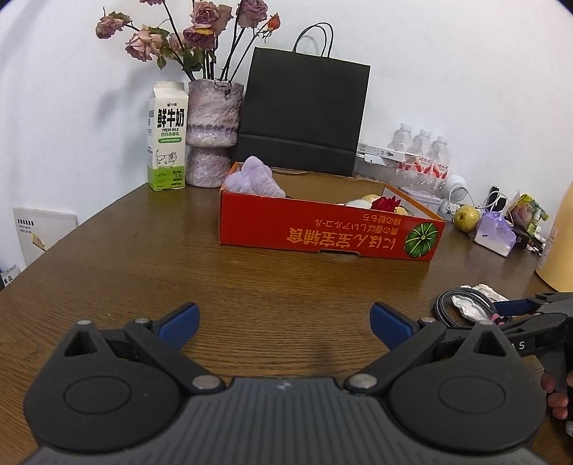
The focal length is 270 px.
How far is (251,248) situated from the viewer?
339mm

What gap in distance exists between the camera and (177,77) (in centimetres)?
55.3

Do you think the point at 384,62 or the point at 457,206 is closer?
the point at 384,62

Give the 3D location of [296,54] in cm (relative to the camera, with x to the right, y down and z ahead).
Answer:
(2.4, -38.2, 46.2)

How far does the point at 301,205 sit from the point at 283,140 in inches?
10.67

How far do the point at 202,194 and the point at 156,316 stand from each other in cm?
36.3

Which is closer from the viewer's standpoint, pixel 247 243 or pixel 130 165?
pixel 247 243

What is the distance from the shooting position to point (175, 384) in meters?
0.06

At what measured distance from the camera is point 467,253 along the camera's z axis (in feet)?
1.46

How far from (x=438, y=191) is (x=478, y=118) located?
297 millimetres

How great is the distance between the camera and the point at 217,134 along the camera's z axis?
51.4cm

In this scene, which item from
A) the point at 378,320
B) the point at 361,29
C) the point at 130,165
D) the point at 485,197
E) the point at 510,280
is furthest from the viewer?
the point at 485,197

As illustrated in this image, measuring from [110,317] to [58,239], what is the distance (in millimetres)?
853

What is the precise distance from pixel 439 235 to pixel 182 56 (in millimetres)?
597

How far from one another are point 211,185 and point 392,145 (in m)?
0.47

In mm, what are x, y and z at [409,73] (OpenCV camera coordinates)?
(333, -442, 561)

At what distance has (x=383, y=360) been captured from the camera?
0.07 m

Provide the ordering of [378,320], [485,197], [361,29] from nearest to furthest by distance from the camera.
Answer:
1. [378,320]
2. [361,29]
3. [485,197]

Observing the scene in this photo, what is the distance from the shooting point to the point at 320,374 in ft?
0.58

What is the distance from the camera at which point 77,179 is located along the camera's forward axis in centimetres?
64.0

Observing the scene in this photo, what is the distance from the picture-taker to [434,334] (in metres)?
0.08

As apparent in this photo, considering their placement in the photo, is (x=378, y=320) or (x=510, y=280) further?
(x=510, y=280)

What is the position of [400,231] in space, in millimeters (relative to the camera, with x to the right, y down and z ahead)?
(161, -9, 348)
